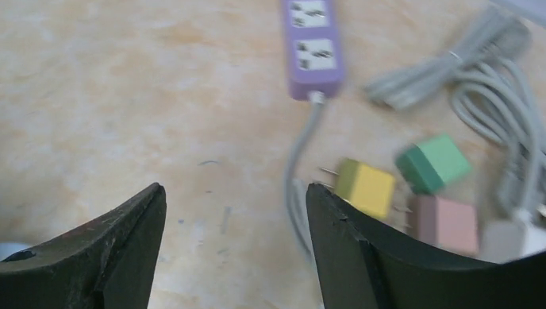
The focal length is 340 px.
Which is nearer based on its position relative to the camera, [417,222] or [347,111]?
[417,222]

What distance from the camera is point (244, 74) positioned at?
0.35 meters

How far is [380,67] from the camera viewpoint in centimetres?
36.1

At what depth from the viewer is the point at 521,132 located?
0.29 meters

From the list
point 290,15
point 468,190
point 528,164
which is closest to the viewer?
point 528,164

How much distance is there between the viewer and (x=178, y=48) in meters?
0.36

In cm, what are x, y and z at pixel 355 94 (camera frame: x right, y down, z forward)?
(8.1, -6.0, 34.8)

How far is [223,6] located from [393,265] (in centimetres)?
37.4

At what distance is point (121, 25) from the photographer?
369 mm

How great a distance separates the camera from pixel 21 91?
1.102 feet

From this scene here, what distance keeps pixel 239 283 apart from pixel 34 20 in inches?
14.47

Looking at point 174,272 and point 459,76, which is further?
point 459,76

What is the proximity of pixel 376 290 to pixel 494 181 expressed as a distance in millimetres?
301

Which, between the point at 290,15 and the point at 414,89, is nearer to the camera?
the point at 414,89

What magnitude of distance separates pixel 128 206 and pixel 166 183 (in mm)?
207

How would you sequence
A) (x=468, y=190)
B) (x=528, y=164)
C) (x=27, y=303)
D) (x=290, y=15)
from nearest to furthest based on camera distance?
(x=27, y=303) < (x=528, y=164) < (x=468, y=190) < (x=290, y=15)

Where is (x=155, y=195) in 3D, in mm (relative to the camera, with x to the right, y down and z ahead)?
(-44, 16, 127)

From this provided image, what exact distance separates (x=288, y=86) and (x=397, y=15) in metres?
0.15

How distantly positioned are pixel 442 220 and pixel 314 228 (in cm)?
18.7

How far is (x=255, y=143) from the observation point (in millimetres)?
326

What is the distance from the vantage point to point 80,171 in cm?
30.9

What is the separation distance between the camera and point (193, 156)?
319mm

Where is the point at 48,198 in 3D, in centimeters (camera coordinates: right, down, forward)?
(-20.6, 4.0, 30.0)
